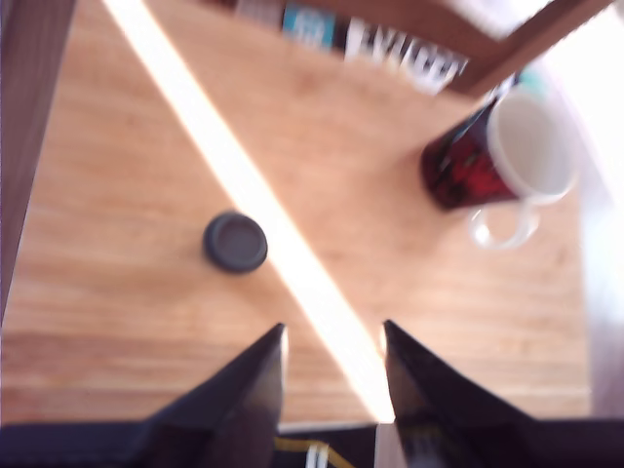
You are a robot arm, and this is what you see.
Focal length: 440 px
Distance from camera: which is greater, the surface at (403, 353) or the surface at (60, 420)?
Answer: The surface at (60, 420), I'd say.
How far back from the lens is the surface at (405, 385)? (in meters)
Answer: Maybe 0.105 m.
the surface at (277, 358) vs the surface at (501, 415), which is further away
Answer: Looks like the surface at (277, 358).
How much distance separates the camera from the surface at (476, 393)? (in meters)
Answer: Depth: 0.088 m.
